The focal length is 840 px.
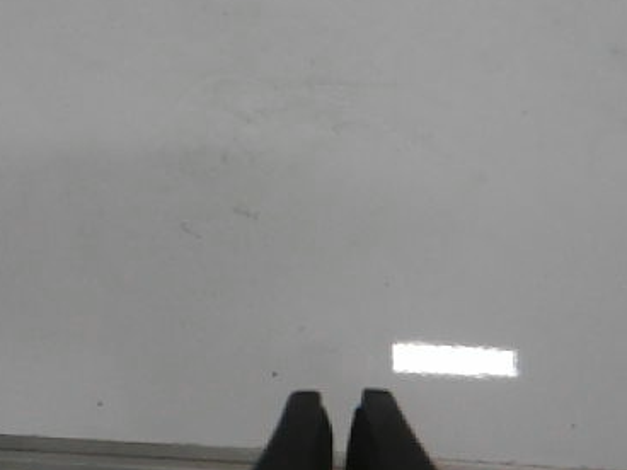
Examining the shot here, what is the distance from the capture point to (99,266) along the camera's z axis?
177 mm

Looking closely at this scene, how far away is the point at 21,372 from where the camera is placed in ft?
0.58

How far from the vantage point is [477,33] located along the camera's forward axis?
17.4 cm

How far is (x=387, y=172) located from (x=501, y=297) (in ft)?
0.11

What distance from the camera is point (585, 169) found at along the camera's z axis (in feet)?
0.57

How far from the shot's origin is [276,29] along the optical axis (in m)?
0.18

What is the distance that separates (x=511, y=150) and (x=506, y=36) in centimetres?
2.4

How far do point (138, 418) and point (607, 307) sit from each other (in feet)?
0.32

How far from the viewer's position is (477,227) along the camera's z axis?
0.568 feet

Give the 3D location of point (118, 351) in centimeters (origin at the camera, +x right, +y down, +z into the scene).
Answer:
(-4.0, 2.4, 17.6)

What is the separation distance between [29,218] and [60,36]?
0.127ft

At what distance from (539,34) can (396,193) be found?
45 millimetres

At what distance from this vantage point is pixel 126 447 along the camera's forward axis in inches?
6.90

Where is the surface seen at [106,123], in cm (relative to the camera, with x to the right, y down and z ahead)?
(-4.3, -2.3, 17.8)

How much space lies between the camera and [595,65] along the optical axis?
0.17m

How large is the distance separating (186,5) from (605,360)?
0.11 meters

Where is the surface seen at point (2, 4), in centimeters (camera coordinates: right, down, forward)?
(-6.5, -4.9, 18.0)

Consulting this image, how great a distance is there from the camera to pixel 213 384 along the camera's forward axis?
0.572 feet
